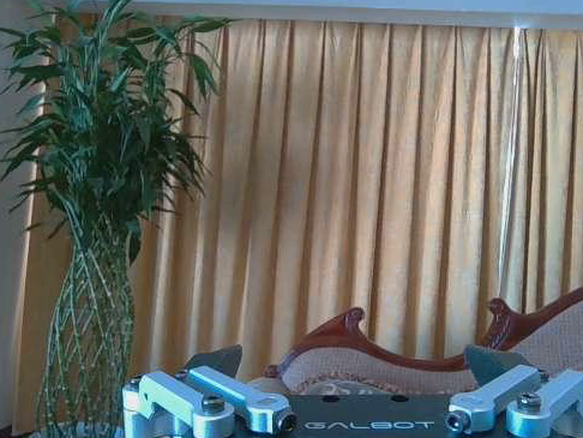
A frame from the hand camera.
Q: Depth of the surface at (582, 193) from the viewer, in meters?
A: 2.31 m
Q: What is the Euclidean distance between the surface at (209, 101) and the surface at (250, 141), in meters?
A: 0.31 m
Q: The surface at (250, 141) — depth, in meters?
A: 2.57 m
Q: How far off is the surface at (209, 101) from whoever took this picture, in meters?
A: 2.62 m
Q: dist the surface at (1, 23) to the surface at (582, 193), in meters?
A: 2.95 m
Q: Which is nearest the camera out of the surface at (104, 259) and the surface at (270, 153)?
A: the surface at (104, 259)
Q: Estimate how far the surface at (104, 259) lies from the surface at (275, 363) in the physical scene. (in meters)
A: 1.03 m
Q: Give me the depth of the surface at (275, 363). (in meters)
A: 2.44 m
